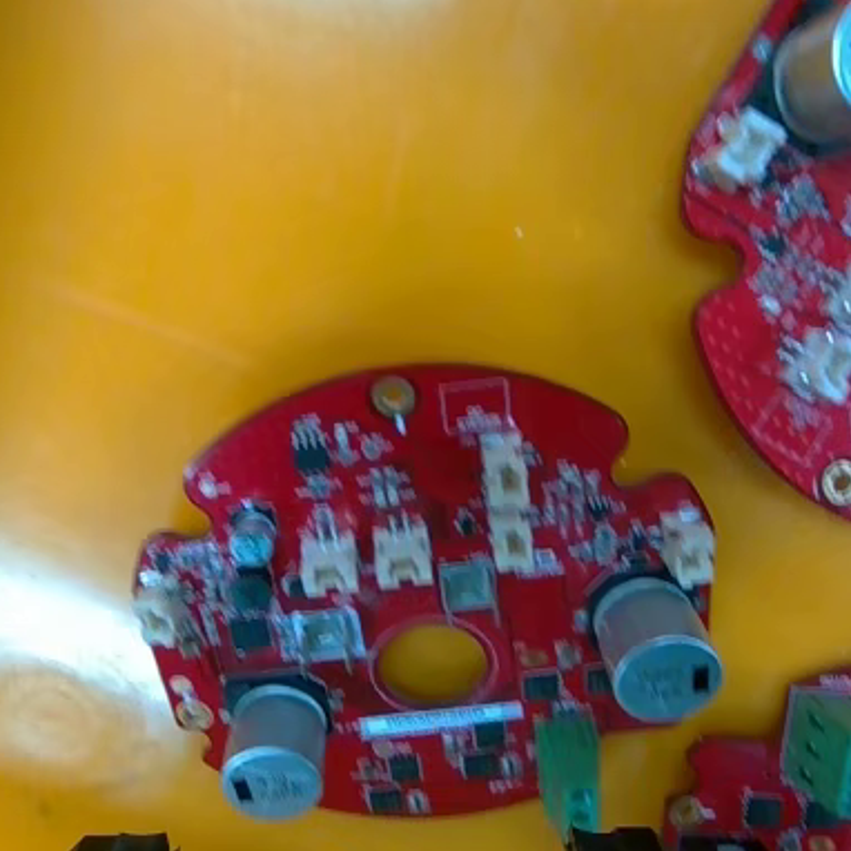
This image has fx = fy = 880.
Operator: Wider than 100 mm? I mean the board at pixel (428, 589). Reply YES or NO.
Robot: NO
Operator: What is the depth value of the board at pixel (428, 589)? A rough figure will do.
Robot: Looks like 5 in.
